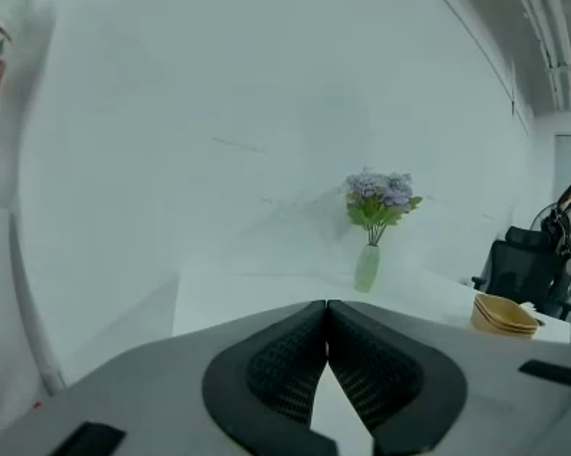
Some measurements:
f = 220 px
depth reading for point (213, 297) (inches) ... 17
point (154, 278) camera depth (inches) ... 19
depth separation point (164, 191) to point (416, 26) (inches) ... 4
further back: point (357, 283) or point (144, 179) ... point (357, 283)
point (264, 200) depth (from camera) (inches) ... 21
